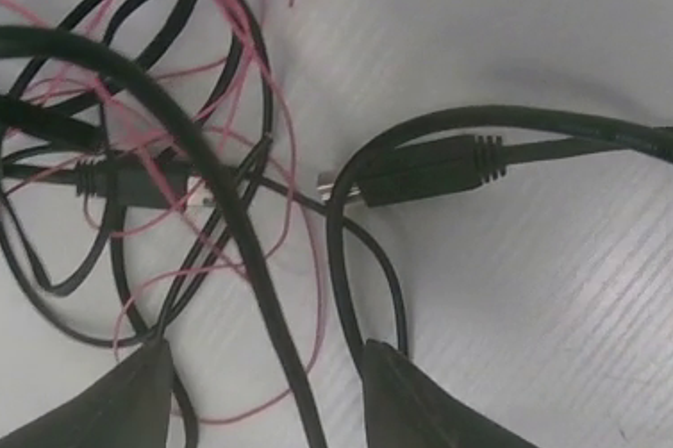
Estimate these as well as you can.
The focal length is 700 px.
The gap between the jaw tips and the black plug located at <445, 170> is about 8.4 cm.
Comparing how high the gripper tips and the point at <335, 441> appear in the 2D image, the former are higher.
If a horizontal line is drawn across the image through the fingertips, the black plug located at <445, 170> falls above it.
